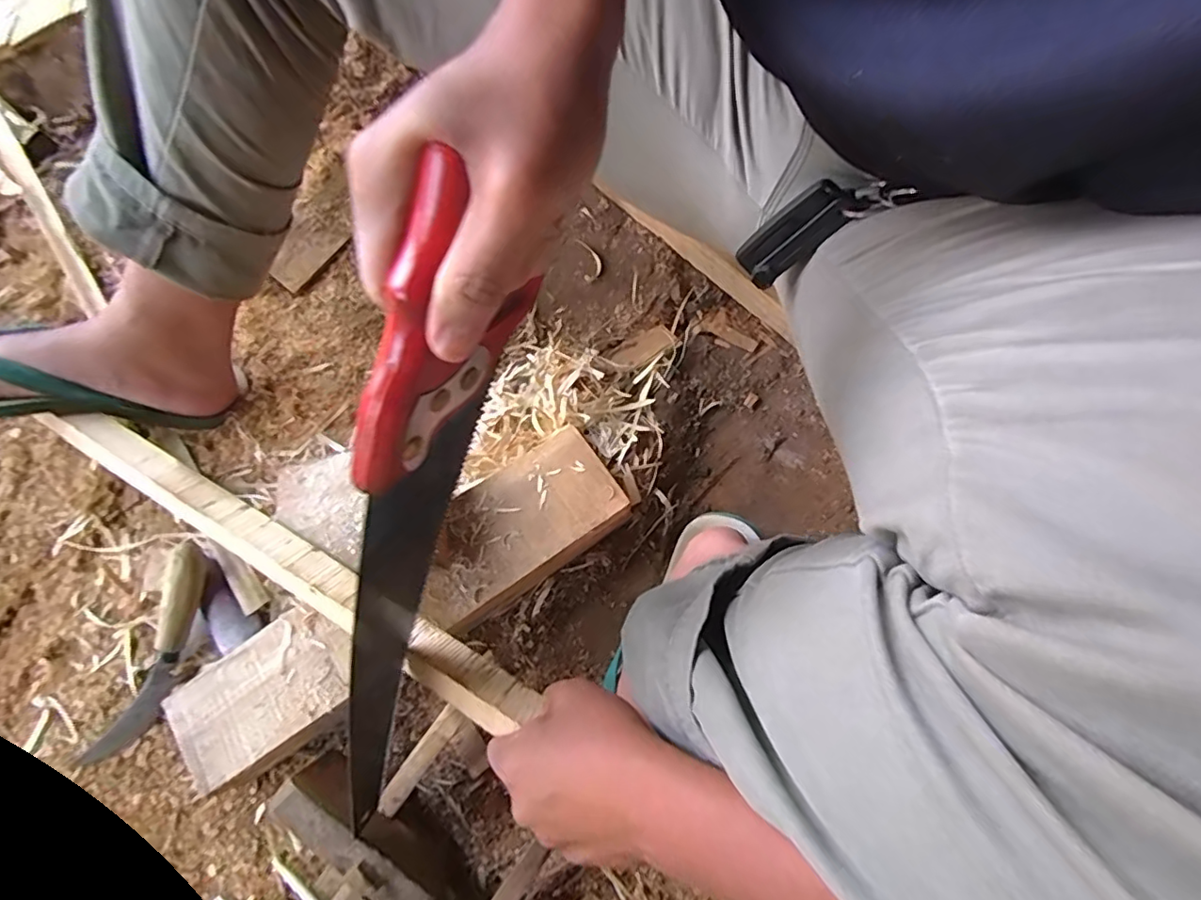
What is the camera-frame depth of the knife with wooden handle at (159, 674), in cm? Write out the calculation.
Edges: (195, 543), (93, 764)
Physical span parallel to the image plane ≈ 21.1 cm
Span in pixels = √((195 - 93)² + (764 - 543)²) = 243 px
Focal length ≈ 570 px
Depth = focal length · physical span / span in pixels = 570 · 21.1 / 243 = 49.5 cm
